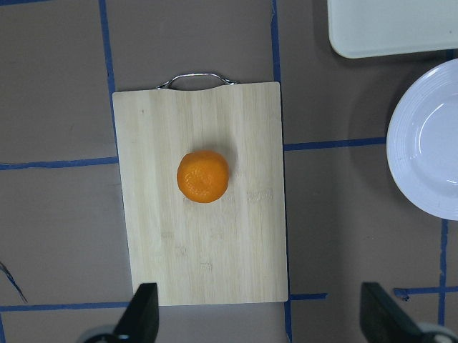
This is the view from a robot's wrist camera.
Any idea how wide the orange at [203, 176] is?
6.9 centimetres

